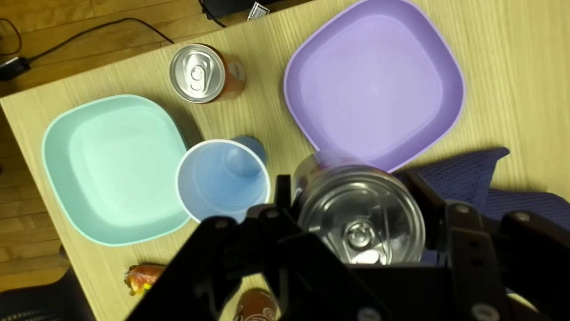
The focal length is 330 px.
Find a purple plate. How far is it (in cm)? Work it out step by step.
Position in the image: (375, 85)
Endpoints: (306, 135), (442, 39)
Span in pixels = sqrt((442 - 306)^2 + (135 - 39)^2) = 166 px
True span ≈ 18.3 cm
Depth = focal length * true span / span in pixels = 330 * 18.3 / 166 = 36.4 cm
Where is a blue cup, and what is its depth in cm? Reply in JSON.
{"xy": [222, 175], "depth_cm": 38.0}
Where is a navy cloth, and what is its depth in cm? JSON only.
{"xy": [458, 176], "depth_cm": 38.7}
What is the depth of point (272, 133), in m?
0.418
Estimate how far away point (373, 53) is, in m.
0.389
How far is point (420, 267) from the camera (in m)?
0.099
